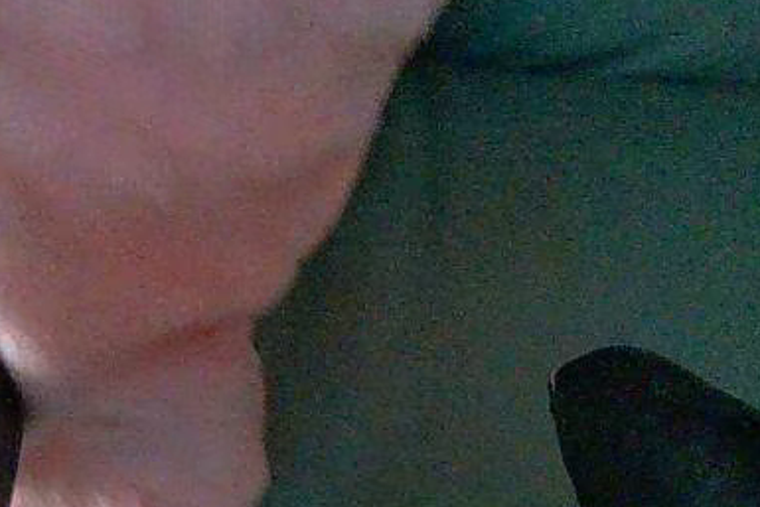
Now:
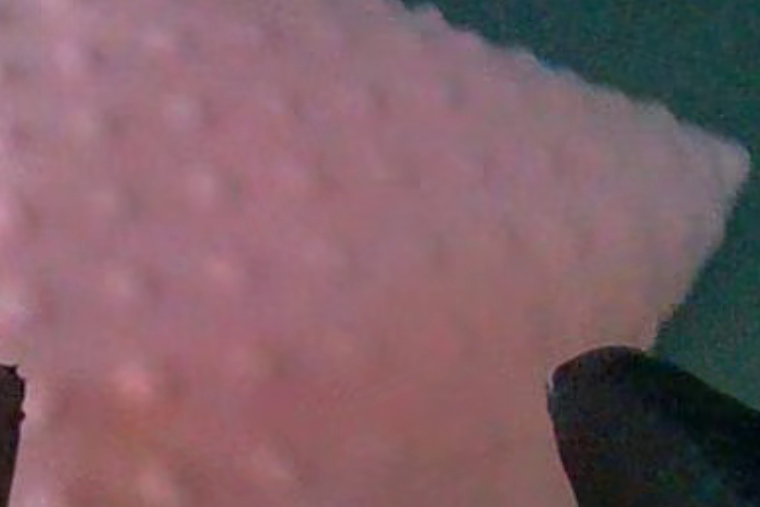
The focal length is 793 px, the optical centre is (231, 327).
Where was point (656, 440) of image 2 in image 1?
on the gripper
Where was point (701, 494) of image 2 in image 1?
on the gripper
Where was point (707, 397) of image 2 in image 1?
on the gripper
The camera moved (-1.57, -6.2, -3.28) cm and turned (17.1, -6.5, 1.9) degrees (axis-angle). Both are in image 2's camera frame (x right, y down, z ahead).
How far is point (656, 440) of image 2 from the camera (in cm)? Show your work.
Match in image 1: it moves with the camera, so can't triangulate
Estimated depth: about 7.8 cm
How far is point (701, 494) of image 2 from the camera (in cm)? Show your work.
Match in image 1: it moves with the camera, so can't triangulate
Estimated depth: about 7.0 cm
